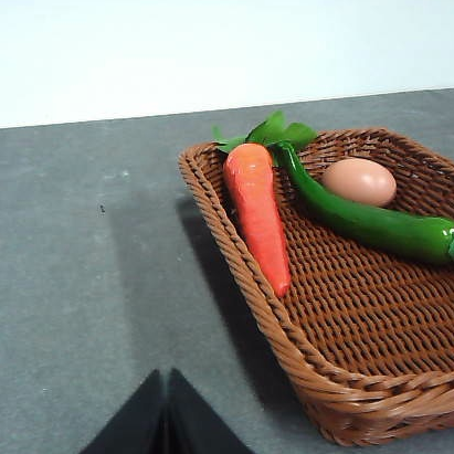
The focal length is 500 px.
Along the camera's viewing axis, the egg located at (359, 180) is 40.4 centimetres out.
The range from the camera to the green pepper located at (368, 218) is 37.1 centimetres.
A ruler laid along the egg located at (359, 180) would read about 5.7 centimetres.
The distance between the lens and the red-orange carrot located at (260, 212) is 36.2 centimetres.
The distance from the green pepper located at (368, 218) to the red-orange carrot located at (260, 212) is 8.2 centimetres.
